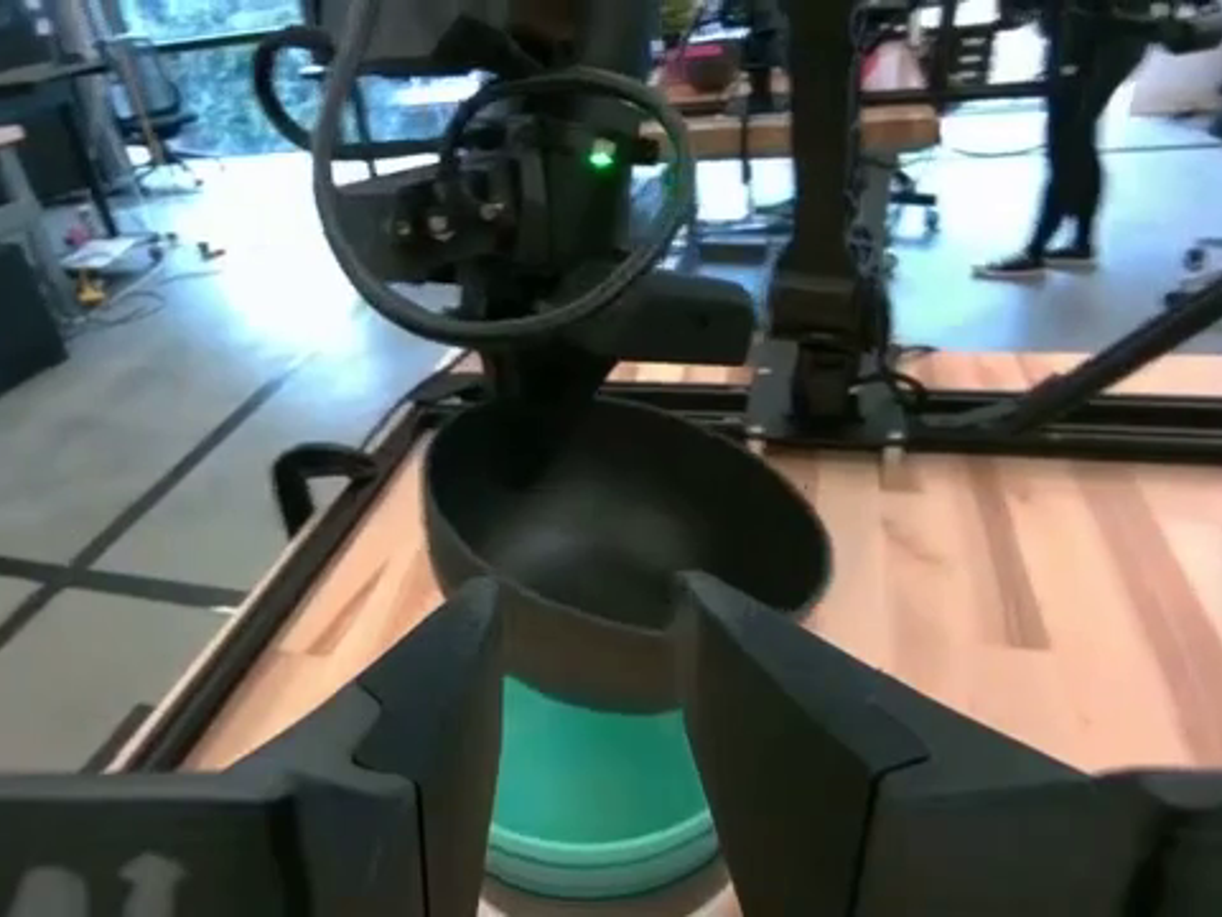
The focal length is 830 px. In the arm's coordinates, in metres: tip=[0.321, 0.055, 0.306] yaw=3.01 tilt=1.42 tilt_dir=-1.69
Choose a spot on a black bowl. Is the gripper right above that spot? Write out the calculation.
Black bowl: pixel (647, 500)
Going straight down, the gripper lands: below the image
Gap right in the image: about 0.038 m
Gap up in the image: about 0.216 m
Image right, in the arm's axes = (cos(yaw), sin(yaw)) = (cos(3.01), sin(3.01)) = (-0.991, 0.131)
Image up, in the arm's axes = (-sin(yaw), cos(yaw)) = (-0.131, -0.991)
Move = gap right * image right + gap up * image up = 0.038 * (-0.991, 0.131) + 0.216 * (-0.131, -0.991) = (-0.066, -0.209) m
Goal = tip + move = (0.321, 0.055) + (-0.066, -0.209) = (0.255, -0.154) m
Length of the move = sqrt((-0.066)^2 + (-0.209)^2) = 0.219 m
Lined up (within 0.02 m)? 0.219 >= 0.02, so no
